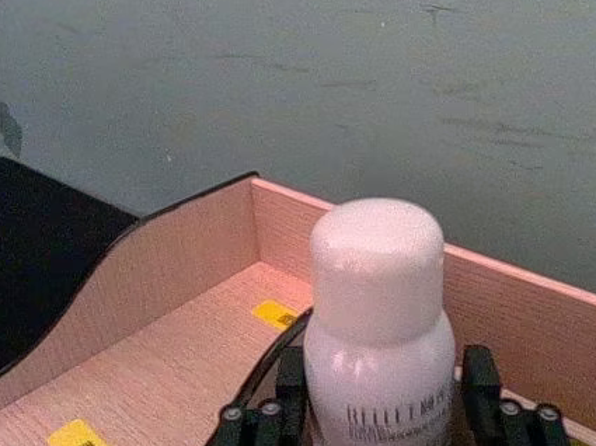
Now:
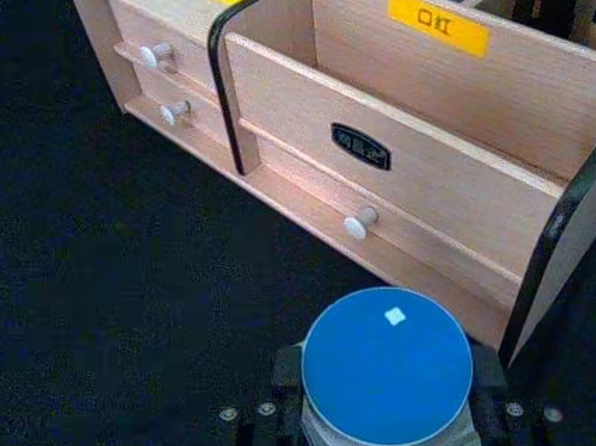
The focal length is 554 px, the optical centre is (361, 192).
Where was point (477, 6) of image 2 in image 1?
out of view
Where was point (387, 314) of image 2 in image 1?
out of view
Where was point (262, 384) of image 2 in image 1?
out of view
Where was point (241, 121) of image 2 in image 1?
out of view
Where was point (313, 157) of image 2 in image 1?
out of view
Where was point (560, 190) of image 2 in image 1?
out of view
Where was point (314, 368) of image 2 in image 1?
out of view
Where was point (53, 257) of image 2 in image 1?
out of view
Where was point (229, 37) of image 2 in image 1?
out of view
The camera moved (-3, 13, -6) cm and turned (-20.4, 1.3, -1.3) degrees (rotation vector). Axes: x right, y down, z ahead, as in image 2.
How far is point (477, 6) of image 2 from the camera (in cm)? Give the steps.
Same point in image 1: out of view, so can't triangulate
Depth: about 23.9 cm
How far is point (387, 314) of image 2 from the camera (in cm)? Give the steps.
Same point in image 1: out of view, so can't triangulate
Depth: about 15.7 cm
